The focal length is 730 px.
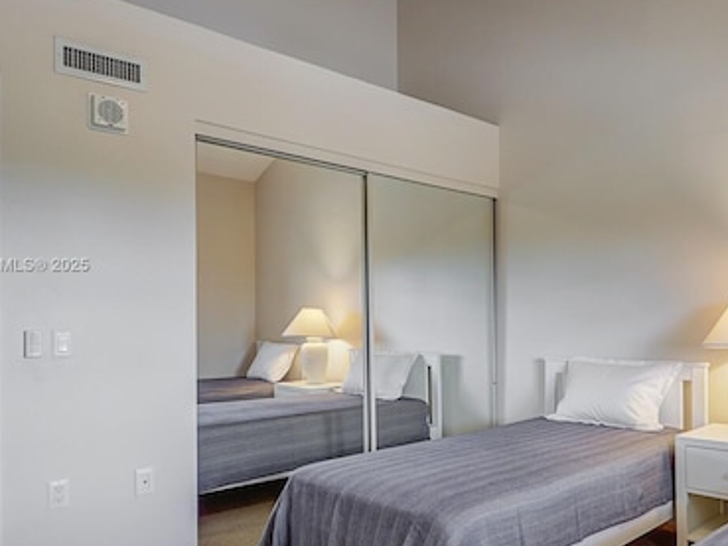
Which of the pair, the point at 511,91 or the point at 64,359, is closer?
the point at 64,359

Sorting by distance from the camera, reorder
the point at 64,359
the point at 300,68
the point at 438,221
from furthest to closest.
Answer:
the point at 438,221 → the point at 300,68 → the point at 64,359

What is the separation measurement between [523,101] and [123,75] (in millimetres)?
2416

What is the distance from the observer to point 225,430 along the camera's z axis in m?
3.48

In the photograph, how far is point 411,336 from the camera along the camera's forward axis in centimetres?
418

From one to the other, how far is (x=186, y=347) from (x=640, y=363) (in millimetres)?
2354

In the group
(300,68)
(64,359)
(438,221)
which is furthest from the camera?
(438,221)

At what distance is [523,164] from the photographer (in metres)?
4.55

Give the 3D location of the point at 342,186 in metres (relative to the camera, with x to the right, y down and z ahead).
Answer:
(-0.10, -0.46, 3.94)

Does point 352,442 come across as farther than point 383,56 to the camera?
No

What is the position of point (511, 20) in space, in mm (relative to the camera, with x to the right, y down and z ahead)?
(942, -1607, 4557)

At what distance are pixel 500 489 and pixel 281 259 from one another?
1.65m

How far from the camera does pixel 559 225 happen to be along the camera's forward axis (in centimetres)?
435

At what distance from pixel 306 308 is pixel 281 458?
74 cm

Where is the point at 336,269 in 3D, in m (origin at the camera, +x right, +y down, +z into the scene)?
(-0.13, -0.02, 3.90)

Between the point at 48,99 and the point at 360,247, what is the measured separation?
1.62 m

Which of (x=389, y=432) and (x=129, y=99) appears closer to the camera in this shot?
(x=129, y=99)

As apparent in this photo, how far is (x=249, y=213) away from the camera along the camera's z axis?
358cm

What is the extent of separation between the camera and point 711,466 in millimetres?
3092

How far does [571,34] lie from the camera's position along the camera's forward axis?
428 cm

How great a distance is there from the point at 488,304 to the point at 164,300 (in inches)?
82.8

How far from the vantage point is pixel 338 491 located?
8.71 feet

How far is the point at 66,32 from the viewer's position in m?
3.05
